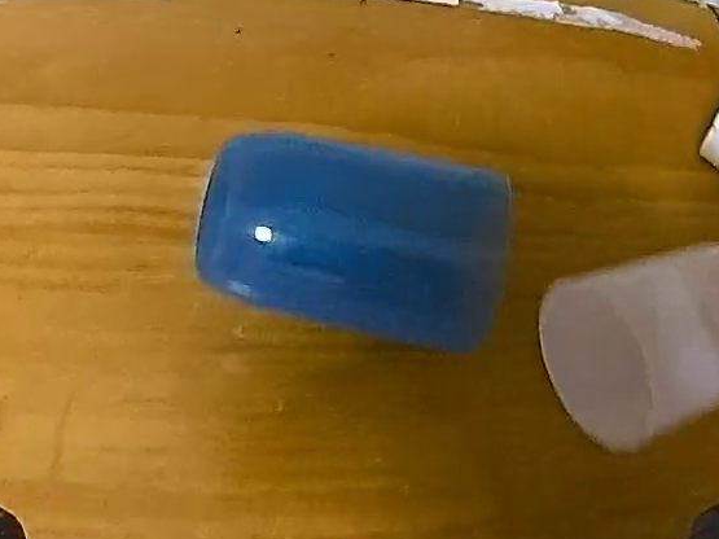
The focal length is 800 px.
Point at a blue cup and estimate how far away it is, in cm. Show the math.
Location: (386, 244)
Endpoints: (203, 208), (504, 268)
Size in the image = sqrt((504 - 203)**2 + (268 - 208)**2) = 307 px
Actual size ~ 9.9 cm
Distance from the camera = focal length * actual size / size in the image = 800 * 9.9 / 307 = 25.8 cm
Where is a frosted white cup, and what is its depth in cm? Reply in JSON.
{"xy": [639, 344], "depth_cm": 24.9}
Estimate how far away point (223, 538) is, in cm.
25.0
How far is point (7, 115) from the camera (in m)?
0.327
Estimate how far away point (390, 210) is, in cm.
25.6
